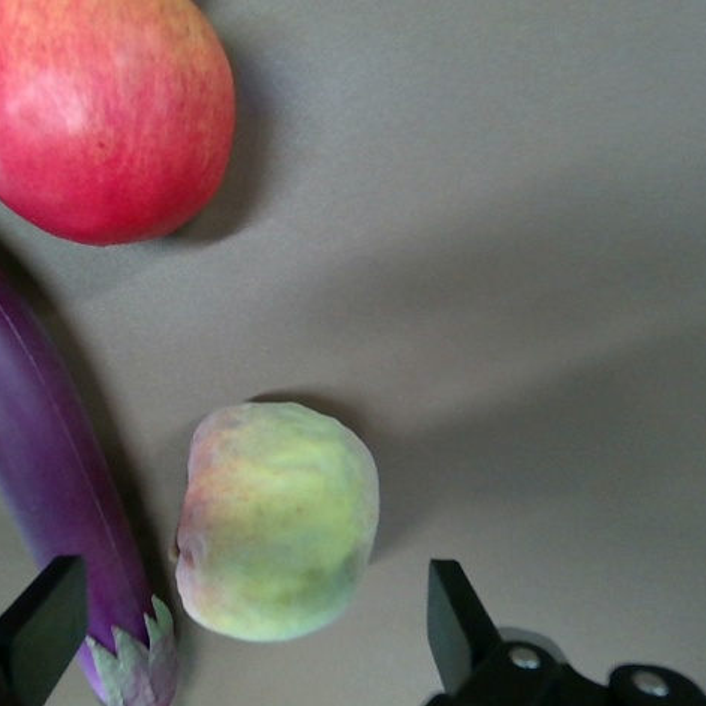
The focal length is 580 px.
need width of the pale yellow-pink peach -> 6.1 centimeters
